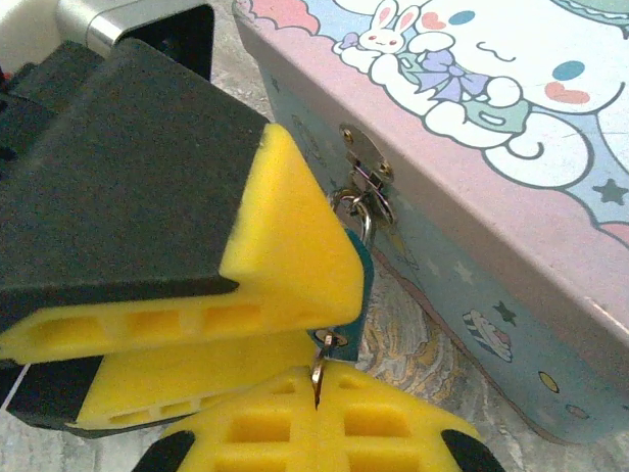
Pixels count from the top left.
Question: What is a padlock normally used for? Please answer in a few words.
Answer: Securing something against unauthorised opening.

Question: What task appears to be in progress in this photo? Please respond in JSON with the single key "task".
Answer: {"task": "using a key on the padlock of a decorated box"}

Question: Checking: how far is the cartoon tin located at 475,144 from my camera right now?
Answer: Around 86 mm.

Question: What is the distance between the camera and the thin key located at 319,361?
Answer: Around 91 mm.

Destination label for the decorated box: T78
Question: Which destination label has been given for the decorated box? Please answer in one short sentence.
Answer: The destination label for the decorated box is T78.

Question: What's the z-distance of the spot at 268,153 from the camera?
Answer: Around 69 mm.

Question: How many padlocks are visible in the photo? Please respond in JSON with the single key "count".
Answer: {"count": 1}

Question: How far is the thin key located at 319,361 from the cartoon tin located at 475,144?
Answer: Around 59 mm.

